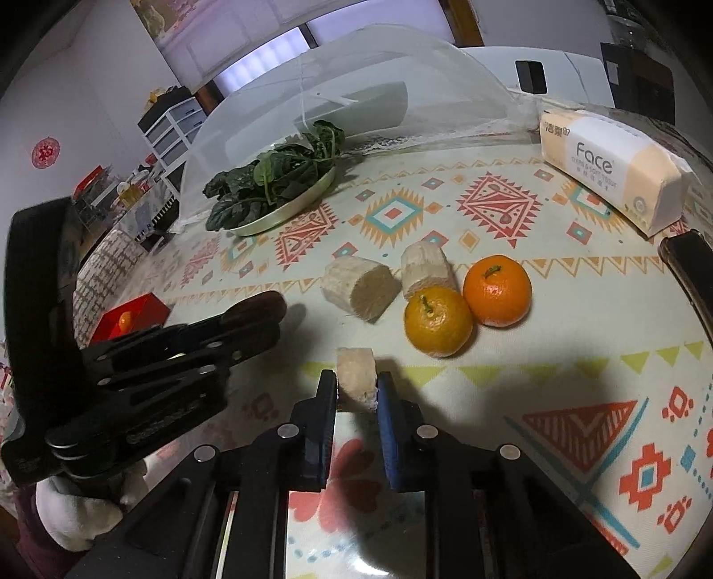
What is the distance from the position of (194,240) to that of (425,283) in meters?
0.427

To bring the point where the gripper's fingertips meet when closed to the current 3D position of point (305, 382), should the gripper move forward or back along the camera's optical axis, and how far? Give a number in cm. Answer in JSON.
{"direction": "forward", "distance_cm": 2.2}

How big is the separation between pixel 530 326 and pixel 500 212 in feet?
0.334

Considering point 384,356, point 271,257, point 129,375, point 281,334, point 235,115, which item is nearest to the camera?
point 129,375

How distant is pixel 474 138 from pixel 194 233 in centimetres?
47.2

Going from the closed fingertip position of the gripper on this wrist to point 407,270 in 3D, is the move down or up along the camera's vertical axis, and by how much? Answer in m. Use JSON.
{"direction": "up", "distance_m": 0.056}

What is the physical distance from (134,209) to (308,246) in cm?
152.2

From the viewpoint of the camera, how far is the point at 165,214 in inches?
50.86

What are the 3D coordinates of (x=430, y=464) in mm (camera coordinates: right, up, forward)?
(22, -45, 67)

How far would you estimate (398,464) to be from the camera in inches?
2.63

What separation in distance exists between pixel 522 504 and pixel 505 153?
30.6 cm

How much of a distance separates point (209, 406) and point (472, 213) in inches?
8.17

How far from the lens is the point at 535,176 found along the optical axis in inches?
7.37

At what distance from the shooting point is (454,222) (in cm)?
18.7

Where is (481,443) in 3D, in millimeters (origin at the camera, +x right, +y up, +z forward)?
(56, -58, 97)

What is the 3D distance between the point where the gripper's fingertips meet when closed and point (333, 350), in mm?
33

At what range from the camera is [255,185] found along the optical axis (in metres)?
0.278

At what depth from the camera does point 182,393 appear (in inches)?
3.26

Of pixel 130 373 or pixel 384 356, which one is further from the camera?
pixel 384 356

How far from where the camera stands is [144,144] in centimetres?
124.9

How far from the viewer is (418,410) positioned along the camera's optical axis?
88mm

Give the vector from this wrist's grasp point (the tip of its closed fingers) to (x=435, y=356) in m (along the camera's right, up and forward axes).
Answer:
(0.041, 0.012, 0.003)

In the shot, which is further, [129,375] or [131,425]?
[129,375]

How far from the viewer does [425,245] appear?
146 mm

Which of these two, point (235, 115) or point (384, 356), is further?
point (235, 115)

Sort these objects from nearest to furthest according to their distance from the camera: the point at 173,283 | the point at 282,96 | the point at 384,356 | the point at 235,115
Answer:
1. the point at 384,356
2. the point at 173,283
3. the point at 282,96
4. the point at 235,115

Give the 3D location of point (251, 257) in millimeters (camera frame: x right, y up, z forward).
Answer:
(-105, 53, 270)
